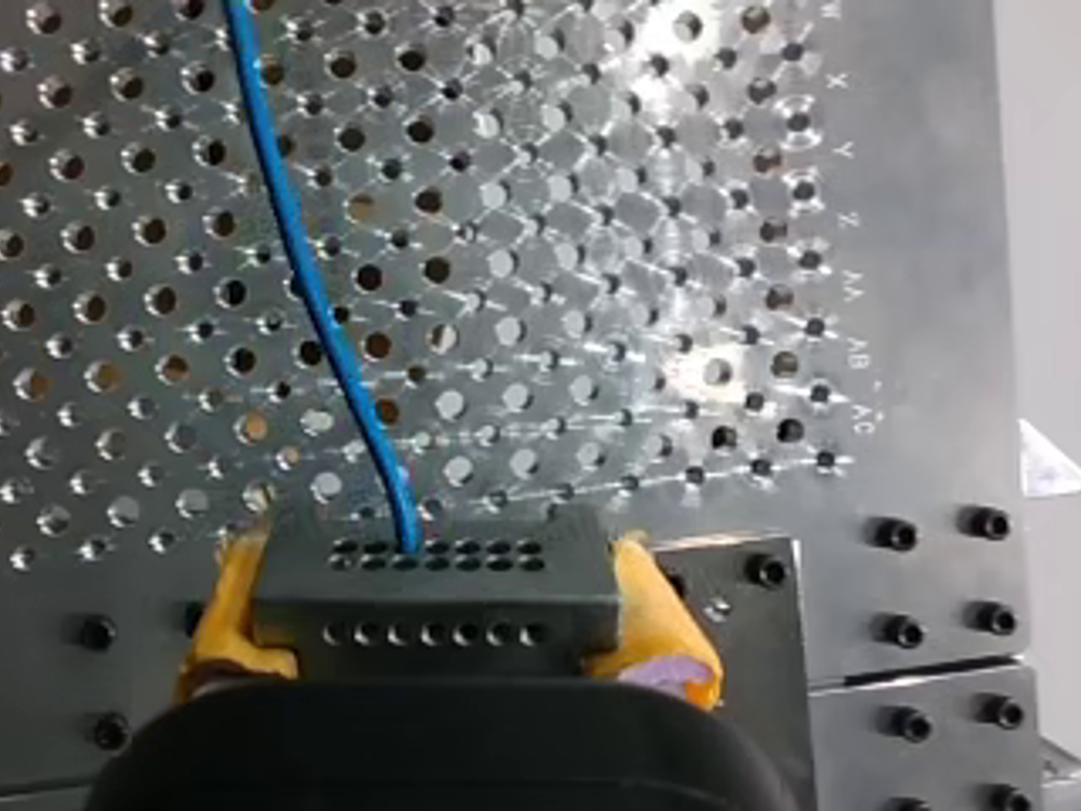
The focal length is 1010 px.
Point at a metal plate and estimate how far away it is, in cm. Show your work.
Position in the image: (880, 768)
Endpoints: (815, 756), (1036, 733)
Size in the image = sqrt((1036 - 815)**2 + (756 - 733)**2) = 222 px
True size ~ 7.0 cm
Distance = focal length * true size / size in the image = 1010 * 7.0 / 222 = 31.8 cm
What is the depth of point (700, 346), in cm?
30.3
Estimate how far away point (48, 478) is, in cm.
29.6
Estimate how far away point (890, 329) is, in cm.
30.5
